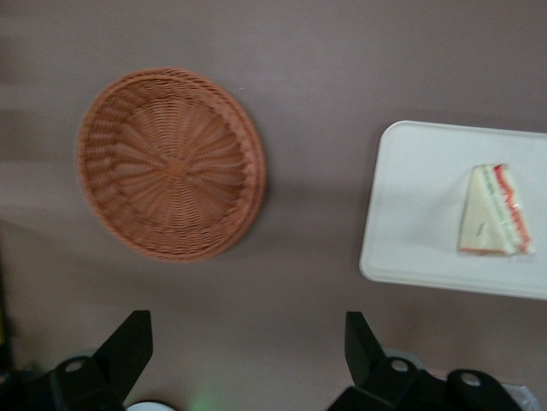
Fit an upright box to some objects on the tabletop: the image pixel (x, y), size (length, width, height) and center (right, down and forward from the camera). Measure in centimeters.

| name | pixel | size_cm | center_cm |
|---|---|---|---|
| brown wicker basket | [169, 162] | [28.2, 28.1, 6.0] | [-15.3, -5.7, 52.4] |

